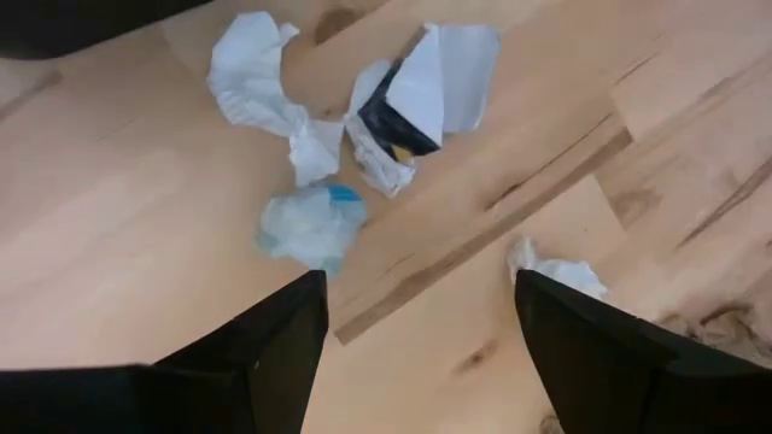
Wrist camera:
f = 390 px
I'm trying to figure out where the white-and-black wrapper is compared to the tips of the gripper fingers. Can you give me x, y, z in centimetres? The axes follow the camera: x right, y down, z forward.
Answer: (0.1, -7.1, 6.1)
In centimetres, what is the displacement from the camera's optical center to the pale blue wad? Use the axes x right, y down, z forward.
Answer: (-3.4, 0.3, 17.0)
